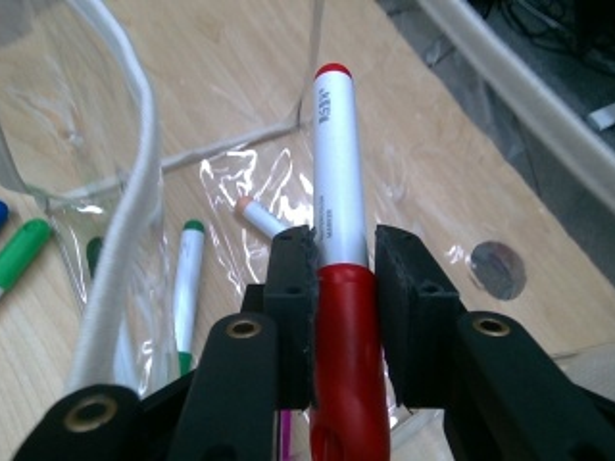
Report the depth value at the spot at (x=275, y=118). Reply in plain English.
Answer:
Relative to the camera, the spot at (x=275, y=118) sits at a depth of 0.351 m.
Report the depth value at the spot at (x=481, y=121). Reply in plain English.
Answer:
Relative to the camera, the spot at (x=481, y=121) sits at a depth of 0.398 m.
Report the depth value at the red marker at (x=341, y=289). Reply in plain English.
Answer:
Relative to the camera, the red marker at (x=341, y=289) sits at a depth of 0.100 m.
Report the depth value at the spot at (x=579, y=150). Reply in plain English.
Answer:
Relative to the camera, the spot at (x=579, y=150) sits at a depth of 0.106 m.
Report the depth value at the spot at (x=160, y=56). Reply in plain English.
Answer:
Relative to the camera, the spot at (x=160, y=56) sits at a depth of 0.355 m.
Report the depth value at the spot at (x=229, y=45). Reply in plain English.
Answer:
Relative to the camera, the spot at (x=229, y=45) sits at a depth of 0.376 m.
